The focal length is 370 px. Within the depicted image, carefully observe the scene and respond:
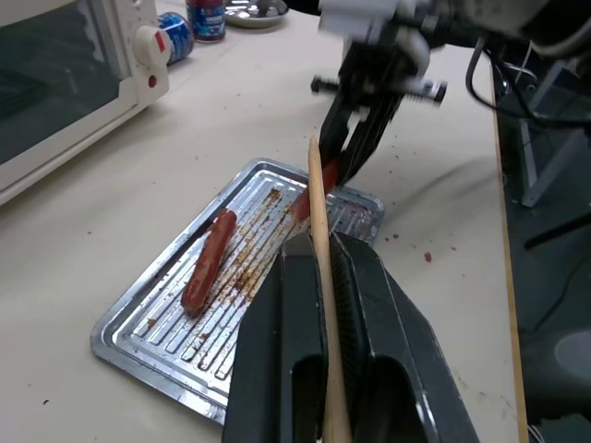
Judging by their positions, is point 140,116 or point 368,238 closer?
point 368,238

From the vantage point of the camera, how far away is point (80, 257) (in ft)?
0.86

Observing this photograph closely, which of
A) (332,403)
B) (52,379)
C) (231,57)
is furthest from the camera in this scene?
(231,57)

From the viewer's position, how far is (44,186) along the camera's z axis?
30.6cm

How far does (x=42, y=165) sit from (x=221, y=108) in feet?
0.66

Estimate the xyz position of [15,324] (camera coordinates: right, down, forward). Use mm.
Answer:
(-172, 63, 226)

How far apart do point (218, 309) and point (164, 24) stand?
40.1 cm

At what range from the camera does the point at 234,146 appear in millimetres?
375

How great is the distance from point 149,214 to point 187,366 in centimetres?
13.4

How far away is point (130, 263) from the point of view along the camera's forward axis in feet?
0.87

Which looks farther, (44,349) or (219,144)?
(219,144)

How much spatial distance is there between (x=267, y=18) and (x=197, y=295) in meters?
0.55

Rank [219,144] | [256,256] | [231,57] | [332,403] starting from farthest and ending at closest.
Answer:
[231,57] → [219,144] → [256,256] → [332,403]

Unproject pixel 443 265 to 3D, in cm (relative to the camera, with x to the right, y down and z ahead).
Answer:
(12.6, 3.5, 30.0)

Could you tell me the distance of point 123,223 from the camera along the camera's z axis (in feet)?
0.95

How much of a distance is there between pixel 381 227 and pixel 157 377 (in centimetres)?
20.8

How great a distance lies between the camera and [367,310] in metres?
0.07

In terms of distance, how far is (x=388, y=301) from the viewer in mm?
68

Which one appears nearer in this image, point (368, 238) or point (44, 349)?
point (44, 349)

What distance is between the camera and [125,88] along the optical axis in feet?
1.15

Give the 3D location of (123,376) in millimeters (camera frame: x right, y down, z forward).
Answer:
(-98, 90, 212)

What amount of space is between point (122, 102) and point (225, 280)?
0.704 ft

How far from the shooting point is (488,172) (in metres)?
0.40
